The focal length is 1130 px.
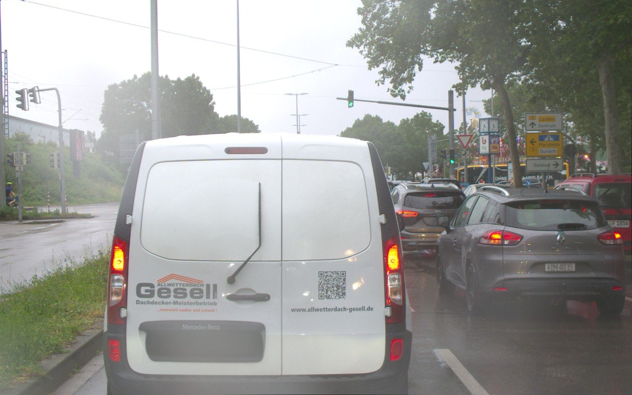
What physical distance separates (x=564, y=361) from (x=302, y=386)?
656cm

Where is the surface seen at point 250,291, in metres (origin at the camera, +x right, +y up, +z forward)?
(-0.34, -0.52, 6.02)

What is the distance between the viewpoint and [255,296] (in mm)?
6000

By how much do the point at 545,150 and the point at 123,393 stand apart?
3892cm

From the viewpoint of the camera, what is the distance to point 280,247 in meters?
6.00

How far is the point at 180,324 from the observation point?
5.98m

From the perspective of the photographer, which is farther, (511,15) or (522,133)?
(522,133)

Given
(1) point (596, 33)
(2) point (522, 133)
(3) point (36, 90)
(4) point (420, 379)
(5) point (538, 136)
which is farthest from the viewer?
(3) point (36, 90)

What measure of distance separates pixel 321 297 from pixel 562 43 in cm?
3385

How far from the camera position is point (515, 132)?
144 ft

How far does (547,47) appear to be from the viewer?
38.3 metres

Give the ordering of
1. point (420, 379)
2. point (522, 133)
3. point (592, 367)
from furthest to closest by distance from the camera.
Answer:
point (522, 133), point (592, 367), point (420, 379)

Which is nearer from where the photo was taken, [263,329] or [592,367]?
[263,329]

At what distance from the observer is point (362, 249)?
19.9ft

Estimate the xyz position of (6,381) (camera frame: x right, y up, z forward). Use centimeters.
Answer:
(-198, -120, 725)

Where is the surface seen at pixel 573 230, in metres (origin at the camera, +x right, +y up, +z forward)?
(2.76, -0.39, 11.99)

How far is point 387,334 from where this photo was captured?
603 cm

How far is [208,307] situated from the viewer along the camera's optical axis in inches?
236

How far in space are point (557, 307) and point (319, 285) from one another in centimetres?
642

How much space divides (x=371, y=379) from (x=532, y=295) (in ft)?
20.4

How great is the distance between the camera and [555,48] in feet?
125

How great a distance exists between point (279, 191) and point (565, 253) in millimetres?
6596
